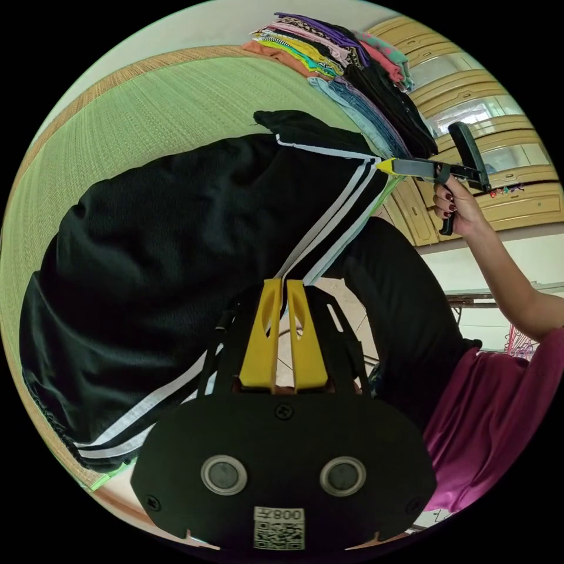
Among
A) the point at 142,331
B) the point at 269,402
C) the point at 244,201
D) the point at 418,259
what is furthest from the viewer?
the point at 418,259

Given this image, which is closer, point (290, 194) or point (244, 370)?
point (244, 370)

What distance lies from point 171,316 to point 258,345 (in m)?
0.159

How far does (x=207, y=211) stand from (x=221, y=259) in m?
0.068

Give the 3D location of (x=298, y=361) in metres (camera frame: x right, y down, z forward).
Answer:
(0.007, 0.033, 0.070)

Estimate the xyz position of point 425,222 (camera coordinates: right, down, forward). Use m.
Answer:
(1.514, -0.683, 1.290)

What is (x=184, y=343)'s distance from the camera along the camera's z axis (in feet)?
0.581

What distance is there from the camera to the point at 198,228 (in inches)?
7.50

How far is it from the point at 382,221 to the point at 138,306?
53.3 cm

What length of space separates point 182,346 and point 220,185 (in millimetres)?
217

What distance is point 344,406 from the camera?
0.155ft

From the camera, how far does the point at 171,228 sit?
0.174 m

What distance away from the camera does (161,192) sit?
15.6 centimetres

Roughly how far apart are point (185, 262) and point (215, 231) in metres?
0.055

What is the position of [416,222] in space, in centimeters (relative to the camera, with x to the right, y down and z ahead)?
(146.5, -71.2, 138.3)

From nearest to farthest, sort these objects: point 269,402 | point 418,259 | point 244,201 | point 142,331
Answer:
point 269,402 < point 142,331 < point 244,201 < point 418,259

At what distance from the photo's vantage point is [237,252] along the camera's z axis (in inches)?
8.33

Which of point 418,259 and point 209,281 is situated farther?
point 418,259

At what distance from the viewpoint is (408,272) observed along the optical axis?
1.075ft

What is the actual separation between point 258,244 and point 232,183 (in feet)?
0.317

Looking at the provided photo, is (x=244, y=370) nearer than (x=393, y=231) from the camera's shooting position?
Yes

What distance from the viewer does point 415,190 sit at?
1170 millimetres

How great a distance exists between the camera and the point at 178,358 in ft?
0.561
